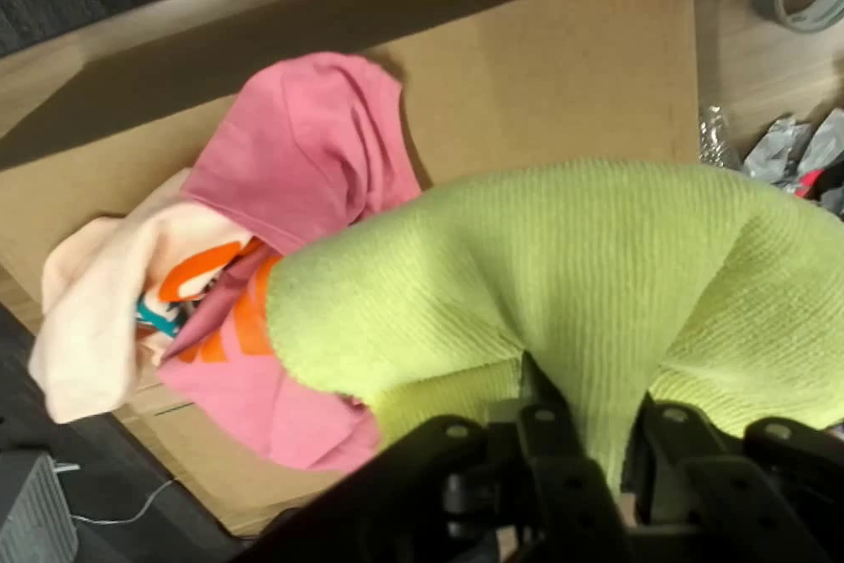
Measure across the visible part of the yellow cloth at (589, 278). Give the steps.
Physical span ≈ 7.9 cm
Opposite edges: (573, 163), (618, 476)
Apparent span = √((618 − 573)² + (476 − 163)²) = 316 px
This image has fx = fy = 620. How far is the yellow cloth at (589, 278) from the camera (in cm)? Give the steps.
Distance = focal length × physical span / apparent span = 620 × 7.9 / 316 = 15.5 cm
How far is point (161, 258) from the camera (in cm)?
34.3
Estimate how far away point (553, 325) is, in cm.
15.2
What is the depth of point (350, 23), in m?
0.412
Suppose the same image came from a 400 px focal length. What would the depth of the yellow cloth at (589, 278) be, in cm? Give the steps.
Distance = focal length × physical span / apparent span = 400 × 7.9 / 316 = 10.0 cm
